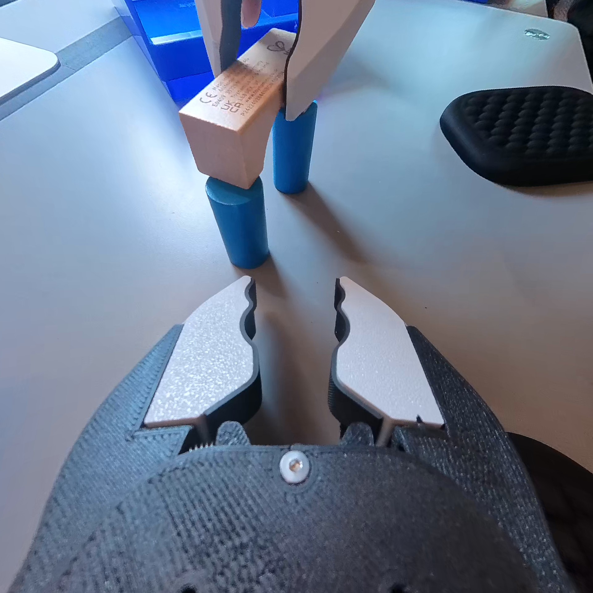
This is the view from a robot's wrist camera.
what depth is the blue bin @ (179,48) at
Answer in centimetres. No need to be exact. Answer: around 21 cm
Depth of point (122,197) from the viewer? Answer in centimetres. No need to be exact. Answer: around 20 cm
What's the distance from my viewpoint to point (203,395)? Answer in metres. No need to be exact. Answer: around 0.07 m
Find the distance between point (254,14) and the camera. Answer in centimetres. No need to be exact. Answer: around 14 cm
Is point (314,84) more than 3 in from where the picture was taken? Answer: yes
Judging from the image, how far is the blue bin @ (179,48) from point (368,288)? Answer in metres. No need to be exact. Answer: around 0.26 m
